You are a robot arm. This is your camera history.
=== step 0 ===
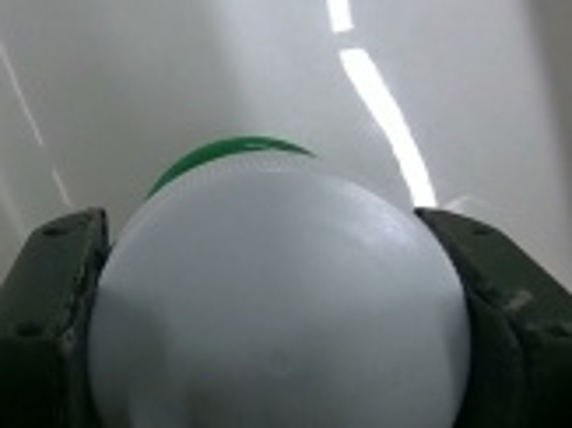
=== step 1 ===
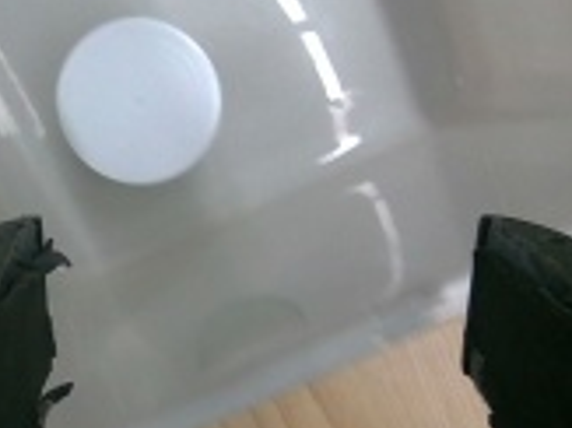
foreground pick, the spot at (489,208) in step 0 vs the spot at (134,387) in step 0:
The spot at (134,387) in step 0.
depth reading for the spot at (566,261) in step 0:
0.18 m.
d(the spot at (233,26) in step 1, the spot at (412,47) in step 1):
0.06 m.
